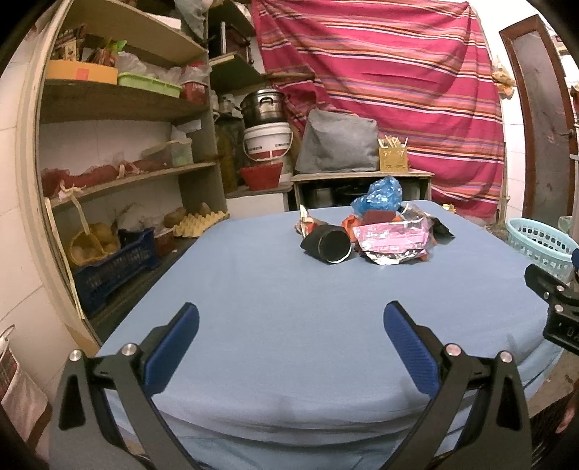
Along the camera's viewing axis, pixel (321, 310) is ten inches out.
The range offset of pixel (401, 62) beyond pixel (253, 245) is twenty inches.
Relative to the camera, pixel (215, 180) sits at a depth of forty-two inches.
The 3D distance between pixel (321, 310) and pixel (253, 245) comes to ten inches.
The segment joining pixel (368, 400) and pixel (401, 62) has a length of sixty-eight inches.
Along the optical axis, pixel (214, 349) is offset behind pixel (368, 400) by three inches.
